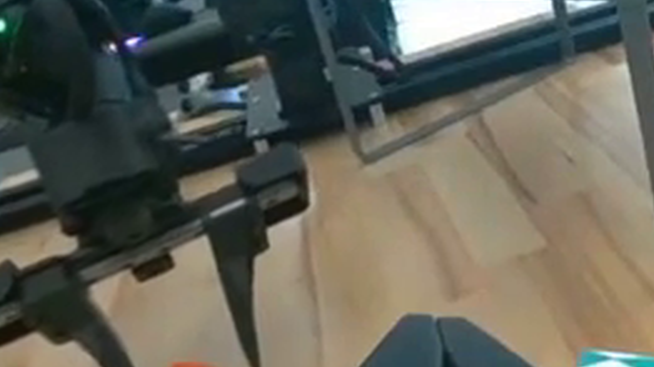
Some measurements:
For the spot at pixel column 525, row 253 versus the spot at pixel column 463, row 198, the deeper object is the spot at pixel column 463, row 198.
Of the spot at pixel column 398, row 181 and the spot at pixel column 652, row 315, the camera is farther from the spot at pixel column 398, row 181.
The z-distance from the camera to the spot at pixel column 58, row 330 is 0.40 m.
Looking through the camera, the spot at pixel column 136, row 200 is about 0.41 m away.
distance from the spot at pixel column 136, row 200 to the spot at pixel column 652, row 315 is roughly 0.26 m
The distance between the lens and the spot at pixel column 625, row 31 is 0.34 m.
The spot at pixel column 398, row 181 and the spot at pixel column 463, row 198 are 0.07 m apart.
